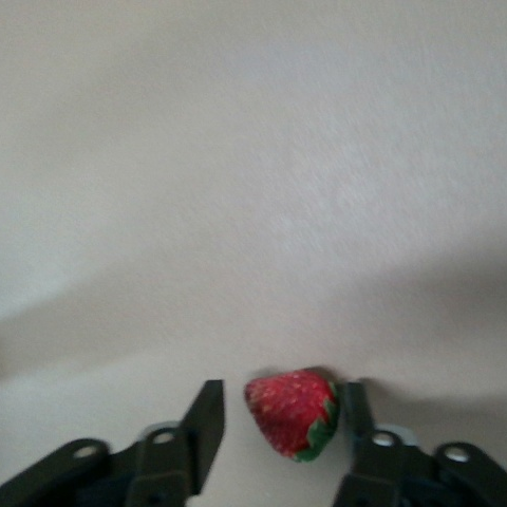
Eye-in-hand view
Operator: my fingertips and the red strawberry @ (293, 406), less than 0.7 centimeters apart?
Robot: No.
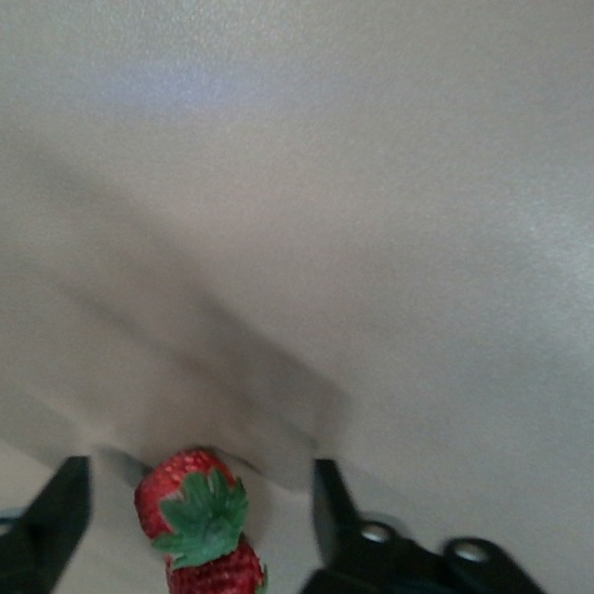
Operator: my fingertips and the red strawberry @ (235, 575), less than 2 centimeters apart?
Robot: No.
